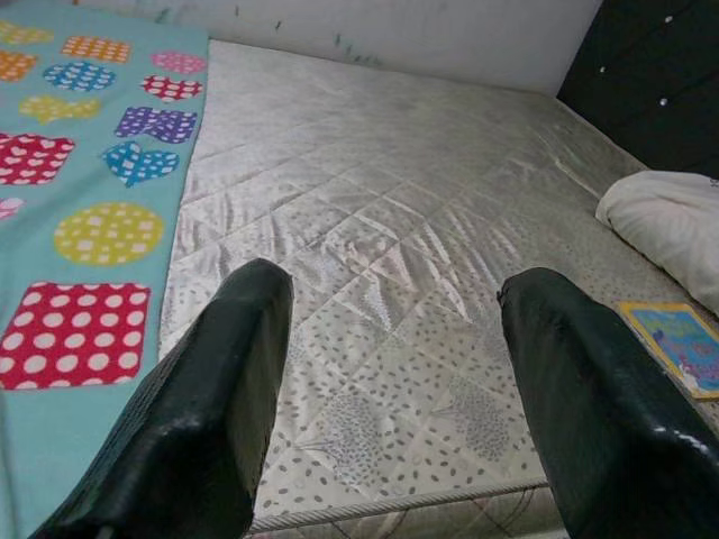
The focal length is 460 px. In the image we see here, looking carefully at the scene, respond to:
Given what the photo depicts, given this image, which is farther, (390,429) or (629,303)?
(629,303)

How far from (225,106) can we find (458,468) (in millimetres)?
892

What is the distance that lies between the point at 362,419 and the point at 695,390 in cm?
52.2

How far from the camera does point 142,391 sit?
0.06 meters

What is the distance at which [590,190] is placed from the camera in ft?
3.86

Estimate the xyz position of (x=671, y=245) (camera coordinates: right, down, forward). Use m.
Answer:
(0.614, -0.038, 0.905)

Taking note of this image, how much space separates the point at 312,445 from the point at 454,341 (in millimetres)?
255

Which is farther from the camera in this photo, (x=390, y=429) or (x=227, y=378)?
(x=390, y=429)

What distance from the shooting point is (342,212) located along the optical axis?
0.82 metres

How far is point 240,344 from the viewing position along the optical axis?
68 mm

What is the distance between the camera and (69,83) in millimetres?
928

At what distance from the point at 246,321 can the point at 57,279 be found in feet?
1.98

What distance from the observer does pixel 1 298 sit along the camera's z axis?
52.1 centimetres

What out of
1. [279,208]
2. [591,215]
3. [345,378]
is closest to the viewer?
[345,378]

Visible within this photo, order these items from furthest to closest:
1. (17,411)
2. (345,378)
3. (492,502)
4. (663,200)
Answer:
(663,200) > (345,378) > (492,502) > (17,411)

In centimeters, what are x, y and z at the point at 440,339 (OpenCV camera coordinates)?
(11.1, 10.5, 64.0)

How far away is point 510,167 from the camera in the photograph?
115.2cm

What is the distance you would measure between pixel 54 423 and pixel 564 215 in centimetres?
99.5

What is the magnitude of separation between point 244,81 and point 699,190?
3.516ft

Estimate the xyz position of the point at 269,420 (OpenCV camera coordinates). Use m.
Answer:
(-0.017, 0.028, 0.083)

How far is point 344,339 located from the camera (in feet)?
1.97

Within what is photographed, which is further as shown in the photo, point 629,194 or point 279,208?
point 629,194

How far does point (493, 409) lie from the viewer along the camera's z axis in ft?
1.87
